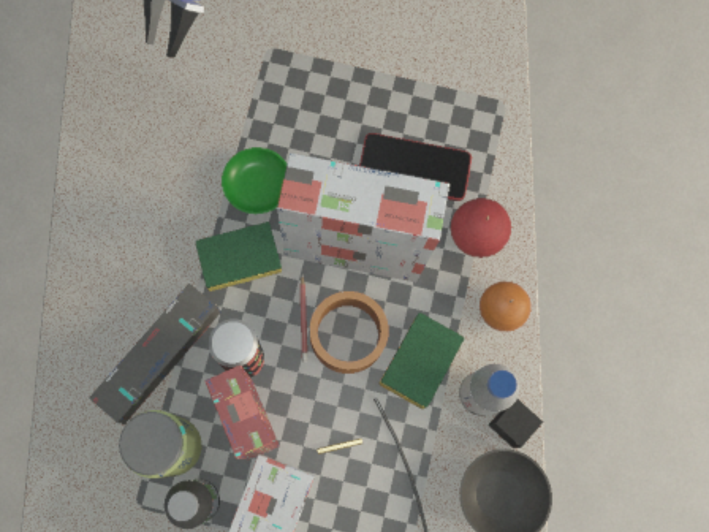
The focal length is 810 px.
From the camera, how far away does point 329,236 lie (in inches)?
35.67

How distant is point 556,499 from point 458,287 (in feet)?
2.82

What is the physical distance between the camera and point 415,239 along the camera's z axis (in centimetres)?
85.6

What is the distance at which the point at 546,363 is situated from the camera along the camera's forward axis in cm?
176.9

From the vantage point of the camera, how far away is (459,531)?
0.96 m

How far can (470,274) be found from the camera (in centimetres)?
104.1

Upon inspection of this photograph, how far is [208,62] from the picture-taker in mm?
1094

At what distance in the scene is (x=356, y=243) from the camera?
910mm

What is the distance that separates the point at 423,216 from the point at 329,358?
8.67 inches

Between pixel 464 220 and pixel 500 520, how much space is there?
359 mm

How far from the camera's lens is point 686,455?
173.7 centimetres

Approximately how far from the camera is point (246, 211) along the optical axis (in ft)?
3.37

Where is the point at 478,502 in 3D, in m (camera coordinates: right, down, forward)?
(0.148, 0.282, 0.970)

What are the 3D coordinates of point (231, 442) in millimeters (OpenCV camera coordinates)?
(-123, 177, 808)

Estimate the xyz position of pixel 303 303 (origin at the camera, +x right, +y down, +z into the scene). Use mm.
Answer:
(-64, 47, 1013)

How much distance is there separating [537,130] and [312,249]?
107.8 centimetres

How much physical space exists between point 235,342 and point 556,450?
106.4 cm
